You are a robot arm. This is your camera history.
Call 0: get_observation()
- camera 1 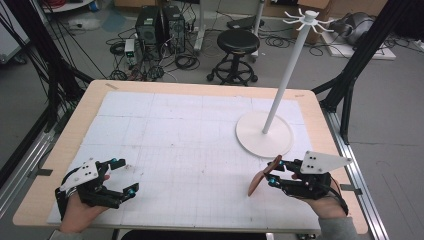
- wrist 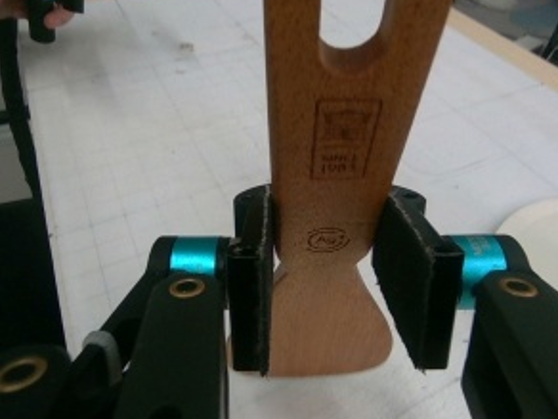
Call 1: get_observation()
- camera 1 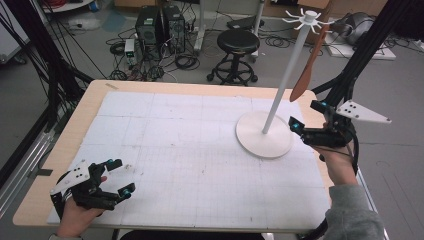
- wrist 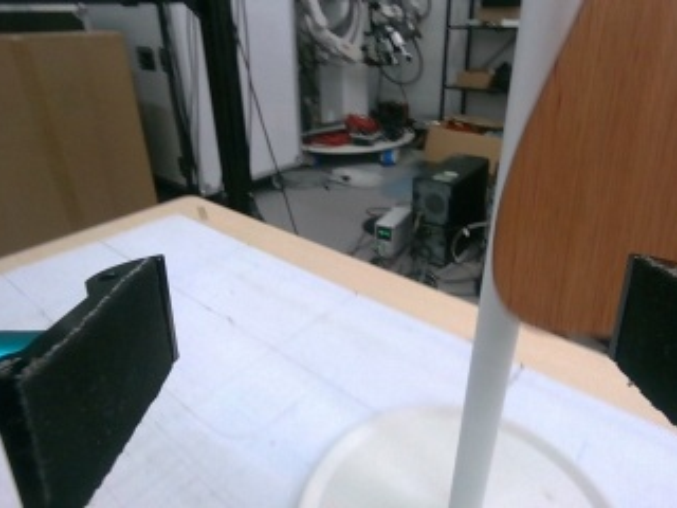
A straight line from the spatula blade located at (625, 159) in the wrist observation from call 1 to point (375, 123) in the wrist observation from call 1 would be 296.5 centimeters long.
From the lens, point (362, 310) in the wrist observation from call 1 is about 50.6 centimeters away.
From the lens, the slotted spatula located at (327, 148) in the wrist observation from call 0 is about 8.2 centimeters away.
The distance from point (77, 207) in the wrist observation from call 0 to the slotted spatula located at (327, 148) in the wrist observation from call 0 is 27.0 centimeters.
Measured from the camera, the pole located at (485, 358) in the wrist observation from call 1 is 20.9 centimeters away.
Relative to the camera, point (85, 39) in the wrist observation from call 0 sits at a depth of 47.4 centimeters.
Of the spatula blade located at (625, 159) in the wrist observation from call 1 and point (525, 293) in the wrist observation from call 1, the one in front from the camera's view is the spatula blade located at (625, 159) in the wrist observation from call 1.
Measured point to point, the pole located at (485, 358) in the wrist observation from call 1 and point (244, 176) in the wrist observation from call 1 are 146.0 centimeters apart.
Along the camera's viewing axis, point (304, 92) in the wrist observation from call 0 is 7.4 centimeters out.
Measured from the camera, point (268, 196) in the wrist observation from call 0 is 9.5 centimeters away.
